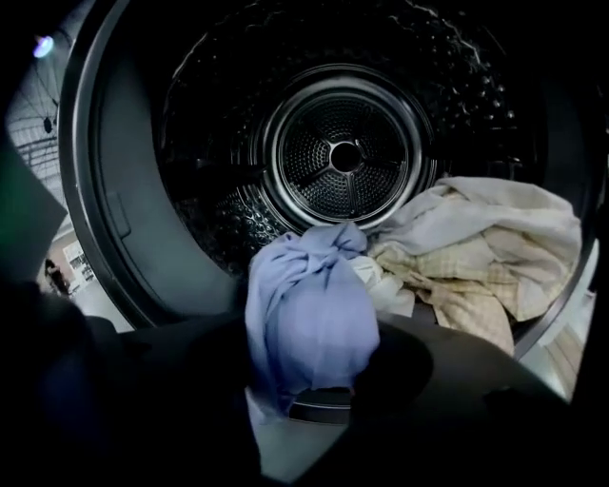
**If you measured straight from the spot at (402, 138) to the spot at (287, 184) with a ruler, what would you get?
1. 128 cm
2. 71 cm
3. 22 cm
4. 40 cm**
4

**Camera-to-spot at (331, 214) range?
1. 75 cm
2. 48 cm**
2

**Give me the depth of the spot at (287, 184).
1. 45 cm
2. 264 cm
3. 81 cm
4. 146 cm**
1

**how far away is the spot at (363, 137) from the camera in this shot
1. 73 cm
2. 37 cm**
2

